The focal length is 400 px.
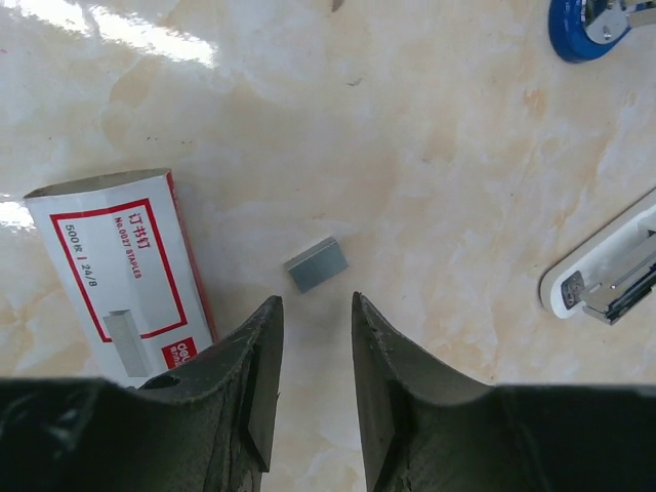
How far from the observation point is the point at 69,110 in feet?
0.38

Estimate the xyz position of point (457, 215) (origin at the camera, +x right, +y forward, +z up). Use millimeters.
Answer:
(56, 175, 15)

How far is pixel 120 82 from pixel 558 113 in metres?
0.17

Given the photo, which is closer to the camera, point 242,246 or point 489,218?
point 242,246

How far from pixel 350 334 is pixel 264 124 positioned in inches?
3.71

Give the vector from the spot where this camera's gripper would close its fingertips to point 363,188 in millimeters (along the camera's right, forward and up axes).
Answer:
(17, 6, 44)

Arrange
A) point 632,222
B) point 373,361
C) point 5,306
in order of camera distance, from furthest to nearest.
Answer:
1. point 632,222
2. point 5,306
3. point 373,361

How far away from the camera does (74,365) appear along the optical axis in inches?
5.46

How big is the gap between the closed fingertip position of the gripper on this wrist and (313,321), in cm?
2.0

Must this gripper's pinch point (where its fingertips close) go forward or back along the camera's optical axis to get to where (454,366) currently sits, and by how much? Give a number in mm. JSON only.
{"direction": "forward", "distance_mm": 57}

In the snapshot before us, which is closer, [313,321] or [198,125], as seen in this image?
[198,125]

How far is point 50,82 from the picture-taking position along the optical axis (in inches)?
4.36

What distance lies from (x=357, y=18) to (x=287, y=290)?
100mm

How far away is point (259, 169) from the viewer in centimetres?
13.9

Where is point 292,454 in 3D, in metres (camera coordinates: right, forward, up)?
(-0.017, 0.187, -0.096)

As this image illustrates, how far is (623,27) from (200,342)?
20.3 centimetres

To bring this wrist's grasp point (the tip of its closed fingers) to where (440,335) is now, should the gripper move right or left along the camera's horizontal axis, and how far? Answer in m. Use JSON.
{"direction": "right", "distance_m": 0.058}

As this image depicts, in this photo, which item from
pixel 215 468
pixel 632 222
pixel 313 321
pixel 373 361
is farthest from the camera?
pixel 632 222

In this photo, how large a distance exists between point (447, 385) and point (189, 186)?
10.1 centimetres

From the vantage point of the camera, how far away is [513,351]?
218mm

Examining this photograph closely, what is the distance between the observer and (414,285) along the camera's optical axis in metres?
0.18

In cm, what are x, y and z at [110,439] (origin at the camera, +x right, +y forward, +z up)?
(-1.9, 3.4, -1.6)

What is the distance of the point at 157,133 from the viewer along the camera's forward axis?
124 mm

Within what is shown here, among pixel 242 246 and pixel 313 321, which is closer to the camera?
pixel 242 246

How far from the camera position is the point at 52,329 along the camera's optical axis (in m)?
0.13

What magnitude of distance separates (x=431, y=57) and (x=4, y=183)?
0.475ft

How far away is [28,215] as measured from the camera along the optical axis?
0.12 meters
